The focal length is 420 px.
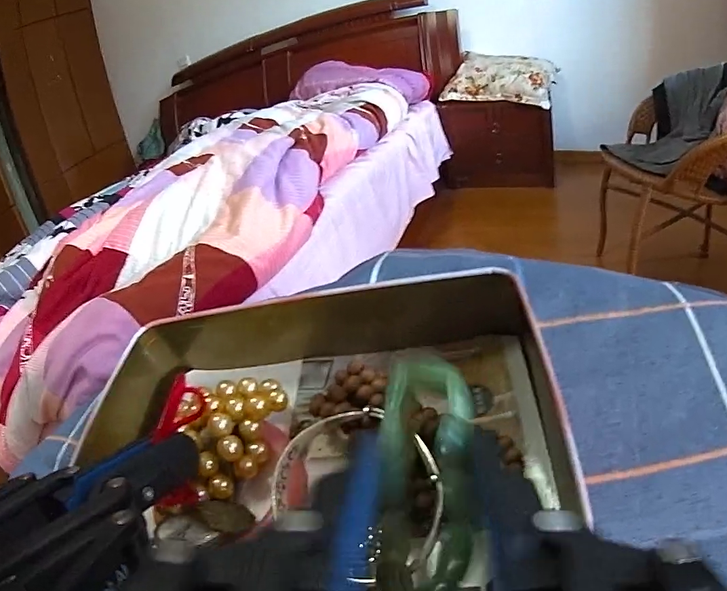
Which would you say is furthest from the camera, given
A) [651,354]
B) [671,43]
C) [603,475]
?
[671,43]

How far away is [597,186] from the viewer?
174.5 cm

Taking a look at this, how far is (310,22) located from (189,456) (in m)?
2.454

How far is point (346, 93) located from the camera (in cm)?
160.7

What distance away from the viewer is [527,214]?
165.4 cm

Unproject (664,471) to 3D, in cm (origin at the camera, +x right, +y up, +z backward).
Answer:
(11.4, -6.6, -11.8)

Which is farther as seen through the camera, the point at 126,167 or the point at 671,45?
the point at 126,167

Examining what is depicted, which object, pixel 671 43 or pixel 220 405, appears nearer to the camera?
pixel 220 405

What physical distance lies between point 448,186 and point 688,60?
5.117ft

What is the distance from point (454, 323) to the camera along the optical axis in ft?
0.638

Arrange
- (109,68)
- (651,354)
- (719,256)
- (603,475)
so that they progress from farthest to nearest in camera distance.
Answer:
(109,68) > (719,256) > (651,354) > (603,475)

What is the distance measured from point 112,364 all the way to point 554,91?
2.259 metres

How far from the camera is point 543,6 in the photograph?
161.5 centimetres

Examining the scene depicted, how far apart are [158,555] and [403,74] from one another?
1.984 metres

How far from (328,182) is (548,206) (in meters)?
1.124

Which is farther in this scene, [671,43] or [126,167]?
[126,167]

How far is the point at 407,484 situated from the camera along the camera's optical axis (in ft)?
0.385

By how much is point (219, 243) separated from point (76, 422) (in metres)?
0.427

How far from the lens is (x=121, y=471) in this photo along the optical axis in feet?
0.362

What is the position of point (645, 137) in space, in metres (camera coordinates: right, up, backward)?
(0.891, 0.550, -1.060)

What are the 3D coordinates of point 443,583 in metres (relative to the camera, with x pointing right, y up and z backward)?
(0.020, -0.080, -0.094)

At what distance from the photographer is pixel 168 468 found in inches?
4.95

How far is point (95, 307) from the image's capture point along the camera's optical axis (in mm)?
496
